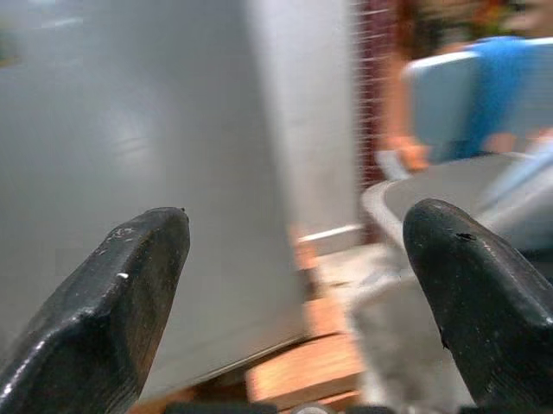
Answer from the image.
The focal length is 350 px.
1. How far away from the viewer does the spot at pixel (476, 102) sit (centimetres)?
The depth is 81.8 cm.
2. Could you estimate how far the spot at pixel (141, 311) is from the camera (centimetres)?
Roughly 7.0 cm.
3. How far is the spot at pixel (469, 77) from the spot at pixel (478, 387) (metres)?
That's roughly 0.897 m.
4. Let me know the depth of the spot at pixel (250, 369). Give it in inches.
28.8 in from the camera.
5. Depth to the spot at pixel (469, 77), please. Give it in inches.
It's 31.5 in away.
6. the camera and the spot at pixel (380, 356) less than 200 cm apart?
Yes.
